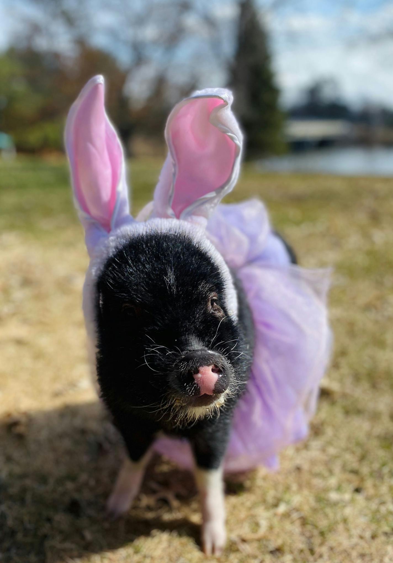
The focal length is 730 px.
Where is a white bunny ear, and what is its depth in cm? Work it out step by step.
Location: (97, 165)
Edge pixels: (87, 84), (92, 251)
Apparent size = sqrt((92 - 87)^2 + (251 - 84)^2) = 167 px
Physical size ≈ 17.9 cm
Distance from the camera = focal length * physical size / apparent size = 730 * 17.9 / 167 = 78.2 cm
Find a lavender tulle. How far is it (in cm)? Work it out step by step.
Location: (276, 339)
Edge pixels: (262, 204), (269, 468)
Apparent size = sqrt((269 - 262)^2 + (468 - 204)^2) = 264 px
Physical size ≈ 32.9 cm
Distance from the camera = focal length * physical size / apparent size = 730 * 32.9 / 264 = 91.0 cm
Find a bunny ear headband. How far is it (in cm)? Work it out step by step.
Location: (180, 171)
Edge pixels: (72, 175), (241, 146)
Apparent size = sqrt((241 - 72)^2 + (175 - 146)^2) = 171 px
Physical size ≈ 18.1 cm
Distance from the camera = focal length * physical size / apparent size = 730 * 18.1 / 171 = 77.3 cm
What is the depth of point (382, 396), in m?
1.14
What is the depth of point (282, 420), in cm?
90.9
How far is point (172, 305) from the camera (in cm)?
69.7
